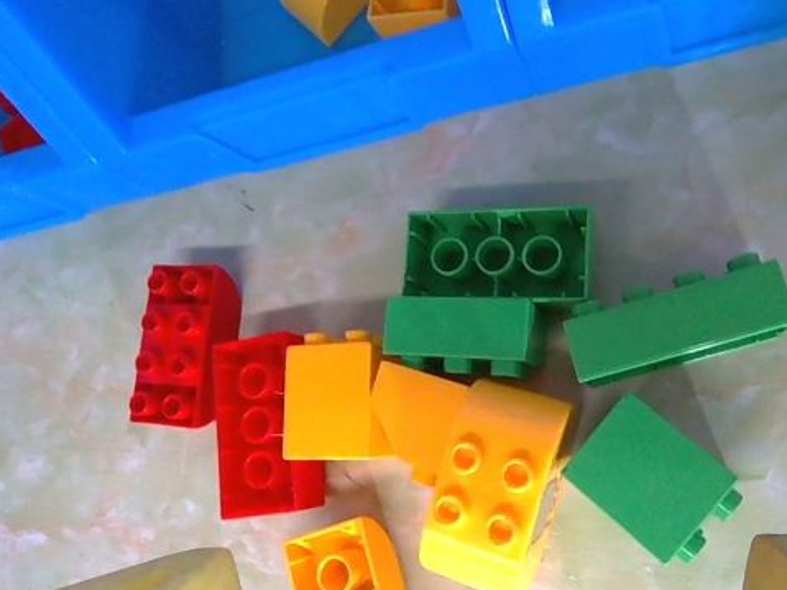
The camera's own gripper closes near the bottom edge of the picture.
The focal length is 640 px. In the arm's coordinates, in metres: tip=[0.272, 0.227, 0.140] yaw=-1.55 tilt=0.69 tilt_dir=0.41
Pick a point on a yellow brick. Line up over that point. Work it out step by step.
Yellow brick: pixel (497, 487)
Spot straight below the gripper: (593, 511)
Offset right in the picture ≈ -0.026 m
Offset up in the picture ≈ 0.008 m
Picture right, in the arm's axes = (cos(yaw), sin(yaw)) = (cos(-1.55), sin(-1.55)) = (0.021, -1.000)
Picture up, in the arm's axes = (-sin(yaw), cos(yaw)) = (1.000, 0.021)
Move = offset right × picture right + offset up × picture up = -0.026 × (0.021, -1.000) + 0.008 × (1.000, 0.021) = (0.007, 0.026) m
Target = tip + move = (0.272, 0.227) + (0.007, 0.026) = (0.279, 0.253) m
Length of the move = √(0.007² + 0.026²) = 0.027 m
Lined up before the move (within 0.02 m)? 0.027 ≥ 0.02, so no
